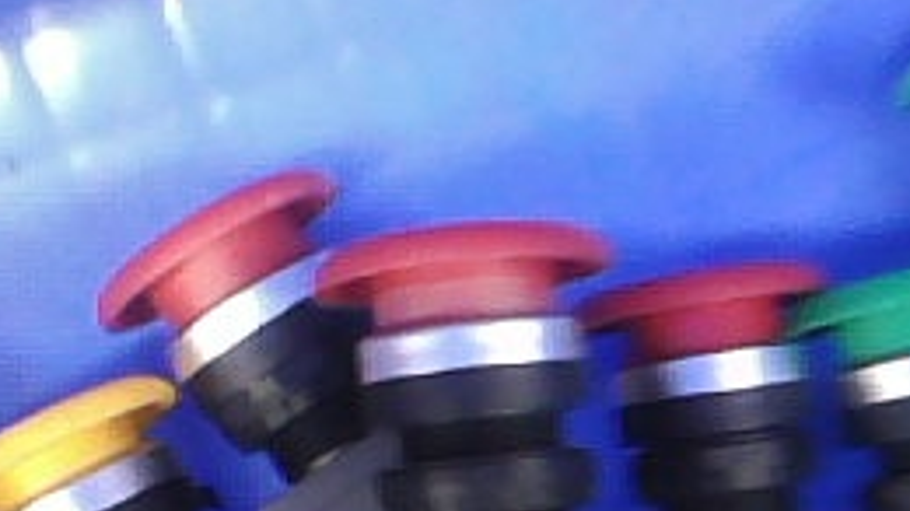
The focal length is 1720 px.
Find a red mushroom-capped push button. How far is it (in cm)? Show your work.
Location: (253, 232)
Edges: (102, 322), (334, 185)
Apparent span = √((334 - 102)² + (322 - 185)²) = 269 px
Real span ≈ 3.7 cm
Depth = focal length × real span / apparent span = 1720 × 3.7 / 269 = 23.7 cm
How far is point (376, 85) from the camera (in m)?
0.27
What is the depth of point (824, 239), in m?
0.27
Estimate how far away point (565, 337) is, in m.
0.22
